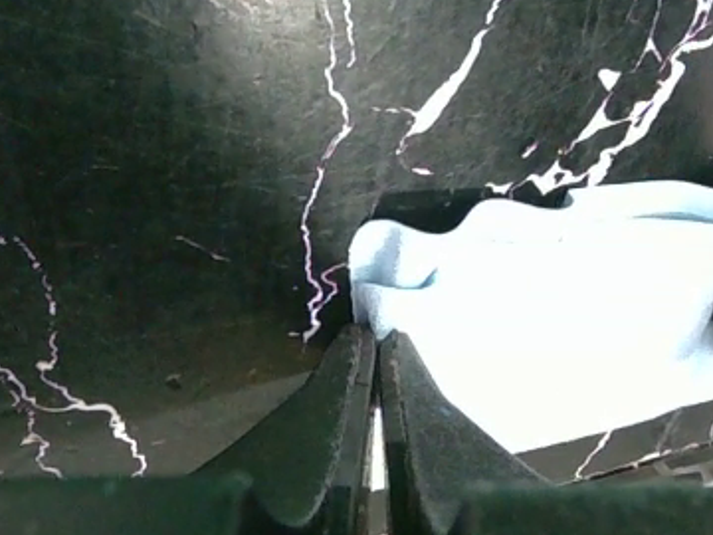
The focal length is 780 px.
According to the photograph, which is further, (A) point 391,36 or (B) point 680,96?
(B) point 680,96

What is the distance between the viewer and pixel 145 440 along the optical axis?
14.7 cm

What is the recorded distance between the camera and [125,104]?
4.13 inches

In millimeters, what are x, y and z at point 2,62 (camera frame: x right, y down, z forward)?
(-44, -25, 96)

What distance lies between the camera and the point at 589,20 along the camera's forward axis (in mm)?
124

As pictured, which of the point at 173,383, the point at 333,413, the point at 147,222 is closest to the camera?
the point at 333,413

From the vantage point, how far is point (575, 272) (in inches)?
6.14

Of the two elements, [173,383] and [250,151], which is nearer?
[250,151]

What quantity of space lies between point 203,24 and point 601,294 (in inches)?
3.99

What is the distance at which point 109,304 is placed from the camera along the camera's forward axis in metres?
0.12

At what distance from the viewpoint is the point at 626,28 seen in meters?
0.13

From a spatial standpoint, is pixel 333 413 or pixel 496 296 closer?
pixel 333 413

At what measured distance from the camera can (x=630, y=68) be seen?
133 millimetres

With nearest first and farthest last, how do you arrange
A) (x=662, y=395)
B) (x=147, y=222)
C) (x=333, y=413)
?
(x=333, y=413)
(x=147, y=222)
(x=662, y=395)

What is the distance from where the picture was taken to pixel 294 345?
146mm

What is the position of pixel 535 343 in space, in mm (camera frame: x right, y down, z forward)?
(38, 16, 165)

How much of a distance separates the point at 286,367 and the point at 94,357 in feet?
0.12

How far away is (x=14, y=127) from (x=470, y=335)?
0.09 m

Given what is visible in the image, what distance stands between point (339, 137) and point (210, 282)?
3.2 centimetres

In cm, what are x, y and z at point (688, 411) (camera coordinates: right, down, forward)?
(9.6, 4.2, 22.1)

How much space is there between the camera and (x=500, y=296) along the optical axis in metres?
0.15

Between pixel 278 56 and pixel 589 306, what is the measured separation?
9.0 centimetres

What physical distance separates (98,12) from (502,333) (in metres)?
0.10
